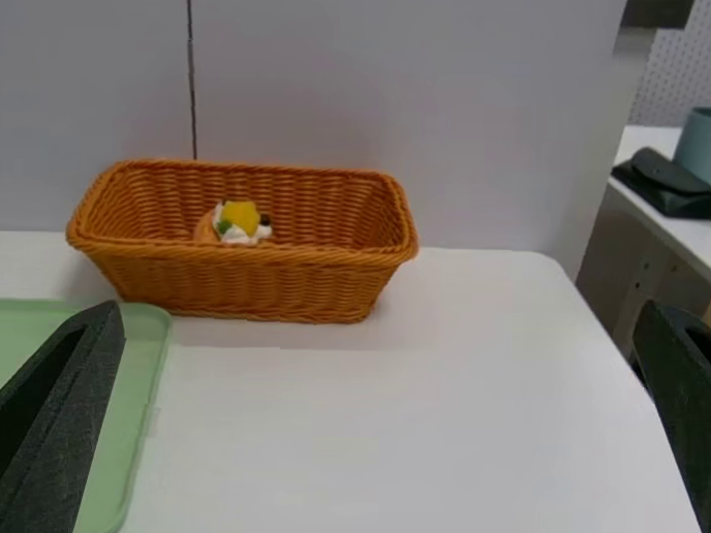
> Determine the length of the orange basket. [inches]
11
